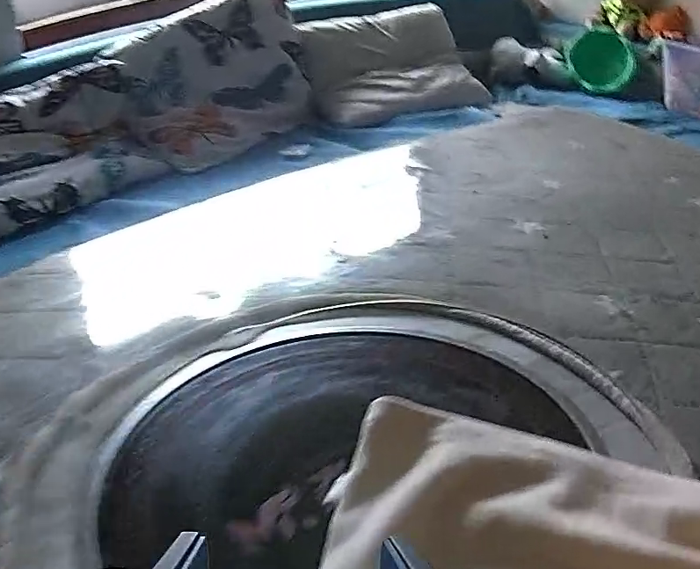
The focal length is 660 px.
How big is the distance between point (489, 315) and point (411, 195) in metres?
0.193

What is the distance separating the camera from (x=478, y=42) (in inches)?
89.75

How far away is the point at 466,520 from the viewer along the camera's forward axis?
23.9cm

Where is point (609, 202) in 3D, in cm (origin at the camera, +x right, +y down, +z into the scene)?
(22.3, -7.6, 53.1)

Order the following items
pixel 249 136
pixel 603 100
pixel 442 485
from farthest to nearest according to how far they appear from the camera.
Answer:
pixel 603 100
pixel 249 136
pixel 442 485

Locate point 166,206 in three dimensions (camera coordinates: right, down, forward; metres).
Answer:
(-0.410, -0.185, 1.440)

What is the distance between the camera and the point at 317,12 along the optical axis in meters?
2.026

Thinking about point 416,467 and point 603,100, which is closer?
point 416,467

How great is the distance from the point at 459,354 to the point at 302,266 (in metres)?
0.140

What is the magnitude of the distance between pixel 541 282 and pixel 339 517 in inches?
9.01

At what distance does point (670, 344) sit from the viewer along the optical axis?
349 millimetres

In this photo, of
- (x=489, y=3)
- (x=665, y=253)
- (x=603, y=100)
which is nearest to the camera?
(x=665, y=253)

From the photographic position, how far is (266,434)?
11.76 inches

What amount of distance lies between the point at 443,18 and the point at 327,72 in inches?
19.71

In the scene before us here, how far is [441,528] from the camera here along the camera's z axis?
9.33 inches

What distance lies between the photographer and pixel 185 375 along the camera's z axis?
0.341m

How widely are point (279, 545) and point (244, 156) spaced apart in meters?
1.546

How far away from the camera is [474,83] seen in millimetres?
2017

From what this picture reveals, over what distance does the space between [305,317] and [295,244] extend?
0.101m

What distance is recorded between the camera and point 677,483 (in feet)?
0.834

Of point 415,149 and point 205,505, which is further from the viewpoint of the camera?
point 415,149

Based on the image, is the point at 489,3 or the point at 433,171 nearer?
the point at 433,171

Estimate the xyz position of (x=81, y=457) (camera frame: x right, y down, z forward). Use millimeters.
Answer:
(-129, 81, 288)
